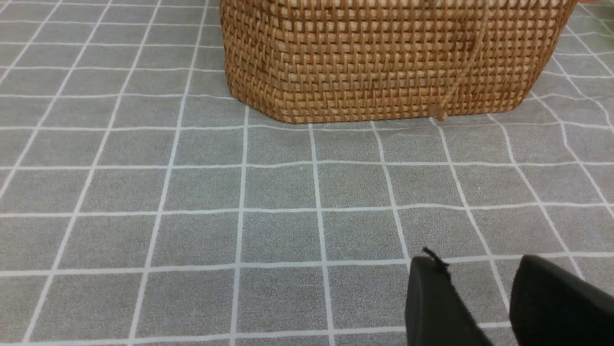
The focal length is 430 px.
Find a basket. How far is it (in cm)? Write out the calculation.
Position in the image: (383, 62)
Edge pixels: (224, 61), (547, 61)
Size in the image = 547 - 224 = 323 px
True size ≈ 24.5 cm
Depth = focal length × true size / size in the image = 430 × 24.5 / 323 = 32.6 cm
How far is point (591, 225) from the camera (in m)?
0.27
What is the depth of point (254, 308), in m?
0.22
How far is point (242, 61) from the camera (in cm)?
32.1
